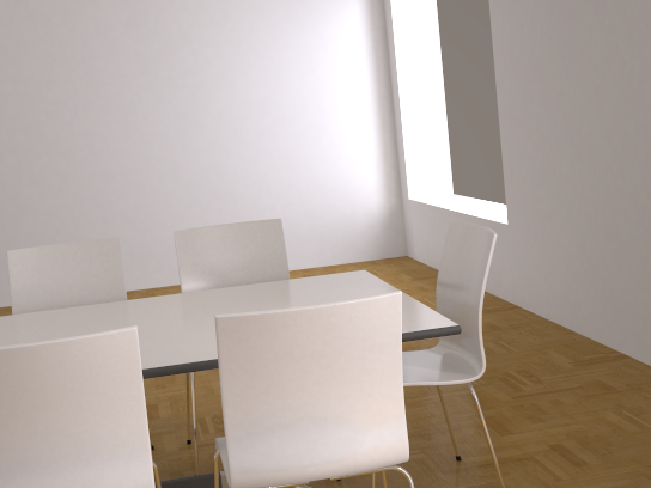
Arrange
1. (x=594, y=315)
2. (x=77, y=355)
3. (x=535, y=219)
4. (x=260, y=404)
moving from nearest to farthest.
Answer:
(x=77, y=355)
(x=260, y=404)
(x=594, y=315)
(x=535, y=219)

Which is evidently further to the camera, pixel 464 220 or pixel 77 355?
pixel 464 220

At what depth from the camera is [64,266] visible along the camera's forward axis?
450 centimetres

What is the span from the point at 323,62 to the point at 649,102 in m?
4.55

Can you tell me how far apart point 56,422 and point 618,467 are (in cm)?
220

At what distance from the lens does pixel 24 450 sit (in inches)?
102

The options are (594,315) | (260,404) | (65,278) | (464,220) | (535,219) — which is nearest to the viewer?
(260,404)

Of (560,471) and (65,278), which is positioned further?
(65,278)

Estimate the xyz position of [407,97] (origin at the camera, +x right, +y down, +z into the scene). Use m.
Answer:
(0.70, -1.25, 8.98)

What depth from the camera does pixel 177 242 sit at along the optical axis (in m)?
4.57

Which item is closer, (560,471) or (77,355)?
(77,355)

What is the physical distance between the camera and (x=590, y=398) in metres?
4.75

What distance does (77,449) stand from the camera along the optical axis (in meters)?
2.61

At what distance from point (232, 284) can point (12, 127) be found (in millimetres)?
4671

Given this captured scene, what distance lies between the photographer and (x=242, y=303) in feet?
12.7

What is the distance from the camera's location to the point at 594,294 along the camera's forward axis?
5692 mm

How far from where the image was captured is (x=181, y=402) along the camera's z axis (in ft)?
17.5

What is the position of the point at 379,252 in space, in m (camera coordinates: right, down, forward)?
(0.48, 0.08, 9.32)

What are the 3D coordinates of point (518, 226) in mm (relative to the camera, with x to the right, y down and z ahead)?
(1205, -110, 6641)

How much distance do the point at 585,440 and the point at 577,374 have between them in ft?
3.12

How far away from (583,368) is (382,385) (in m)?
2.72

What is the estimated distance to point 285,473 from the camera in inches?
107

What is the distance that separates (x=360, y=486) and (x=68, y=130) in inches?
218
